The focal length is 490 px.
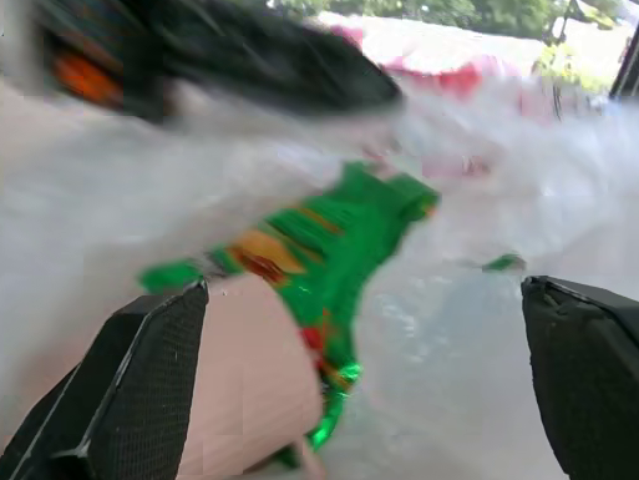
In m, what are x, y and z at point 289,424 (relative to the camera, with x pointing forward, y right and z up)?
(0.163, -0.010, -0.062)

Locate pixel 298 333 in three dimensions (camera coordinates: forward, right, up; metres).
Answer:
(0.171, -0.007, -0.033)

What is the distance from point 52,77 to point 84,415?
0.127 meters

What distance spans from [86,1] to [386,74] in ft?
0.308

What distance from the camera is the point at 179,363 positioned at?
0.276ft

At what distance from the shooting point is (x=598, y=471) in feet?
0.229

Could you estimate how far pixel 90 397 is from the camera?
0.199 ft

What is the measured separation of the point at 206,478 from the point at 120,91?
4.90 inches

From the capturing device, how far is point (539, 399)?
3.52 inches

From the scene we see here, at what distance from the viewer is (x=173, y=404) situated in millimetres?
79

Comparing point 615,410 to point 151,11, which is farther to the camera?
point 151,11

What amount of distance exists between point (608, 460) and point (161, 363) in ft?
0.218

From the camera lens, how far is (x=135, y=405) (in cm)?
6.5

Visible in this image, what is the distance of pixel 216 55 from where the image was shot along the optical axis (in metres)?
0.152

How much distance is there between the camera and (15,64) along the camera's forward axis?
149mm

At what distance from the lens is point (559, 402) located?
0.080 meters

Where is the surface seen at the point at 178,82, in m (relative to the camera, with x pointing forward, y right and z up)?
(0.160, -0.046, 0.051)

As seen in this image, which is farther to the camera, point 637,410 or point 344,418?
point 344,418

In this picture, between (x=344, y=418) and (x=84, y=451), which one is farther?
(x=344, y=418)
